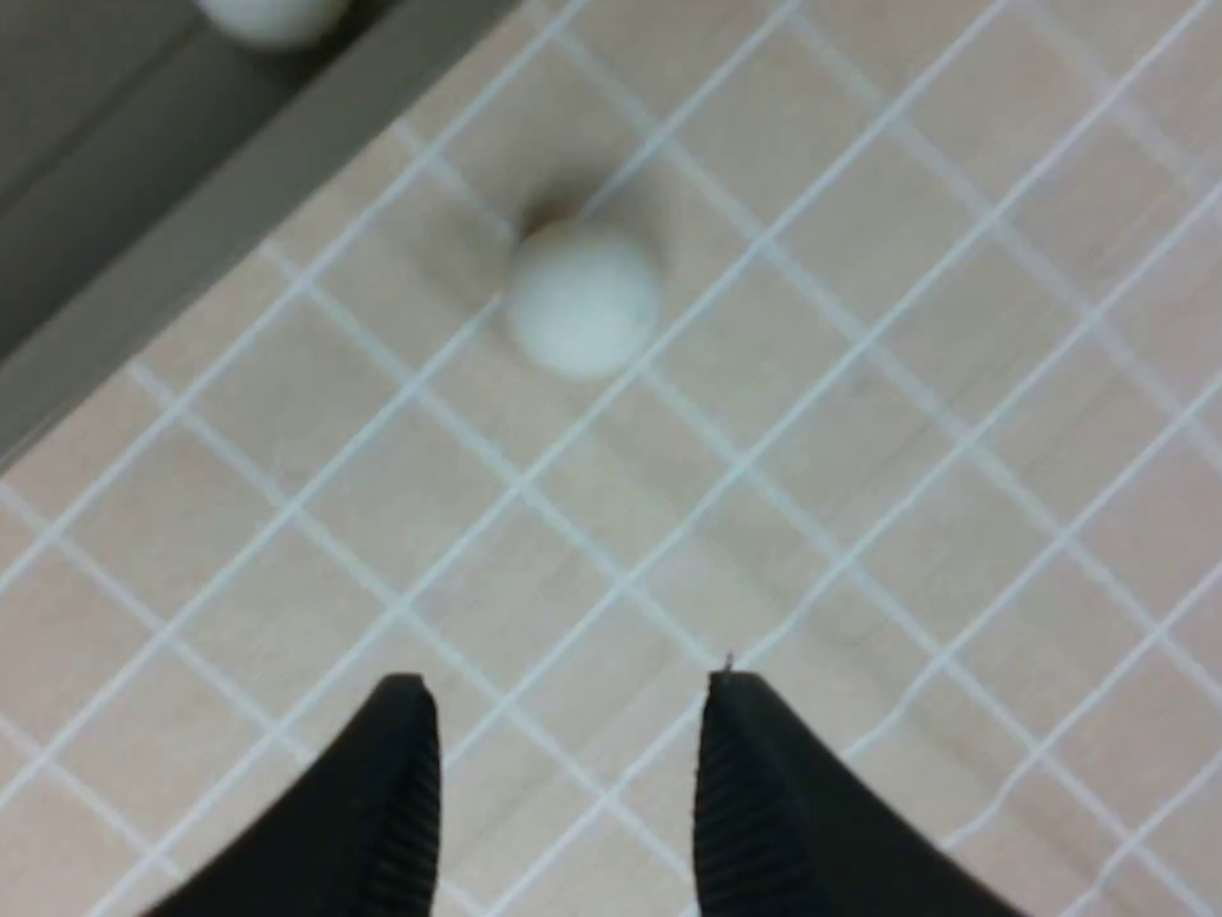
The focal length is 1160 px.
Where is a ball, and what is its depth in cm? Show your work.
Position in the image: (585, 279)
Endpoints: (583, 221), (583, 380)
Size in the image = 380 - 221 = 159 px
Real size ≈ 3.8 cm
Depth = focal length × real size / size in the image = 1160 × 3.8 / 159 = 27.7 cm
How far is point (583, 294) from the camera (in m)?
0.269
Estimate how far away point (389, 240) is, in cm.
30.2
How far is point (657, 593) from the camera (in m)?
0.313
